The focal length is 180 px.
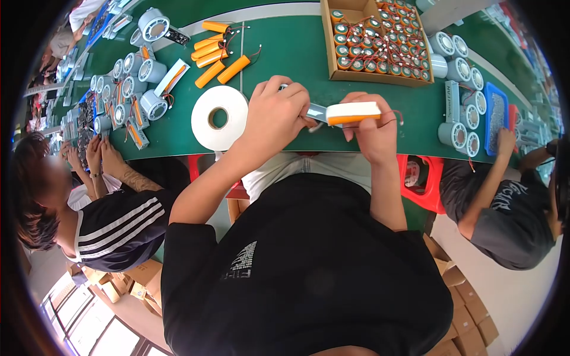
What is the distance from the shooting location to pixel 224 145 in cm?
34.1

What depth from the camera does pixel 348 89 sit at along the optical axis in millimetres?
310

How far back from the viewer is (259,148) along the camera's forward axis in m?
0.26

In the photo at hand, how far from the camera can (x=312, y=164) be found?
471 millimetres

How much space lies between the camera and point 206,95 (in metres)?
0.31

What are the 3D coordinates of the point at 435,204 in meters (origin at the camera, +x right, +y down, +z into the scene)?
(0.671, 0.114, 0.645)

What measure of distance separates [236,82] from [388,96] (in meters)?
0.31

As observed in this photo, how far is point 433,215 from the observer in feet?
3.63

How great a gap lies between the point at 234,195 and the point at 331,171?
2.180ft

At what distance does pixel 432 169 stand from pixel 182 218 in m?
0.94

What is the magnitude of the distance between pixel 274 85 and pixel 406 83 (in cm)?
24.9

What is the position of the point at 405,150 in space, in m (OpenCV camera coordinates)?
(0.250, -0.064, 0.341)

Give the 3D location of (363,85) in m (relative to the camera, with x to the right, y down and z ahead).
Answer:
(0.141, -0.183, 0.300)

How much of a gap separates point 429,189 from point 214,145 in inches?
34.69

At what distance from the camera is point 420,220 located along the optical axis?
43.45 inches

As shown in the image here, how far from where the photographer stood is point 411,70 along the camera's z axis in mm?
222

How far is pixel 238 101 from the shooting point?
315 mm
